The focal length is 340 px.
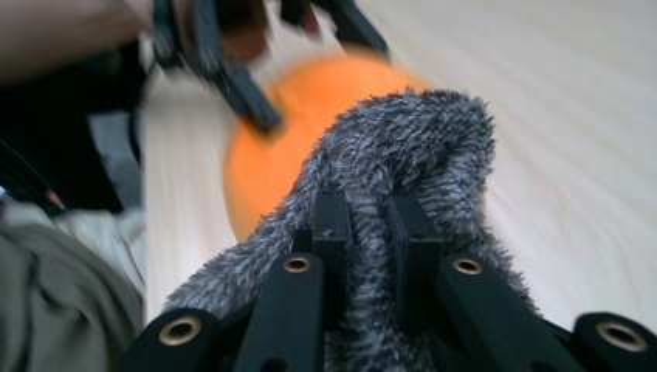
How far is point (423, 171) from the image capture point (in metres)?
0.087

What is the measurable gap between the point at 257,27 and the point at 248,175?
0.480 feet

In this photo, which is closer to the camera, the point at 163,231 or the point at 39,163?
the point at 163,231

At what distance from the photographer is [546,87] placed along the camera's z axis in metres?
0.281

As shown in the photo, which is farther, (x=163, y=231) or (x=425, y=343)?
(x=163, y=231)

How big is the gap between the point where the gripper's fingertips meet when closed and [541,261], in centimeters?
13.1

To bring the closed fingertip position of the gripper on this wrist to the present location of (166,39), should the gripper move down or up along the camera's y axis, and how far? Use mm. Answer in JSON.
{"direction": "up", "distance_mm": 76}

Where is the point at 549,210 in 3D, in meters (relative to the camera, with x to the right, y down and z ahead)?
(0.133, 0.015, 0.202)

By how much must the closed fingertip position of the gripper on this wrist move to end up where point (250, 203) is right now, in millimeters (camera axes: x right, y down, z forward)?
(-35, 0, 2)

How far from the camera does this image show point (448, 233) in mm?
83

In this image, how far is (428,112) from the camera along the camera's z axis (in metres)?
0.082

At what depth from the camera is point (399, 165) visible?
85 mm

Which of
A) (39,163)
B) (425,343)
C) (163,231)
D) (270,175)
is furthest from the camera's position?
(39,163)

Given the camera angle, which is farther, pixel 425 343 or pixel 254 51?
pixel 254 51

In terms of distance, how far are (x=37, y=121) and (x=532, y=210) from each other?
0.464m

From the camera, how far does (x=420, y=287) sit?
0.231 feet

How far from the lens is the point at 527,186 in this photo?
215 mm

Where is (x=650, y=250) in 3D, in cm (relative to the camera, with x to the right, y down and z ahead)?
(17.1, 3.4, 17.8)

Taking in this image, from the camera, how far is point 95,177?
16.65 inches

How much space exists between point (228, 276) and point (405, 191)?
0.049 meters

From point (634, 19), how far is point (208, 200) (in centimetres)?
44.1

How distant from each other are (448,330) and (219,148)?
0.823 ft

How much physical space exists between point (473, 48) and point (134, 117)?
34.9cm

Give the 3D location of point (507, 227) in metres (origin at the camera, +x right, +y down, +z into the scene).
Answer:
(0.106, 0.024, 0.197)

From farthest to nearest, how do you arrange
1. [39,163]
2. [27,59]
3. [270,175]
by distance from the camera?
[39,163] > [27,59] > [270,175]

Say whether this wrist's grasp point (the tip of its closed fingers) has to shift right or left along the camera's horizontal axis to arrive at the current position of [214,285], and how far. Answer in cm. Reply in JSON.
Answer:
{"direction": "left", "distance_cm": 3.6}

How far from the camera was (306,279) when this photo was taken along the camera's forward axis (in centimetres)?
6.2
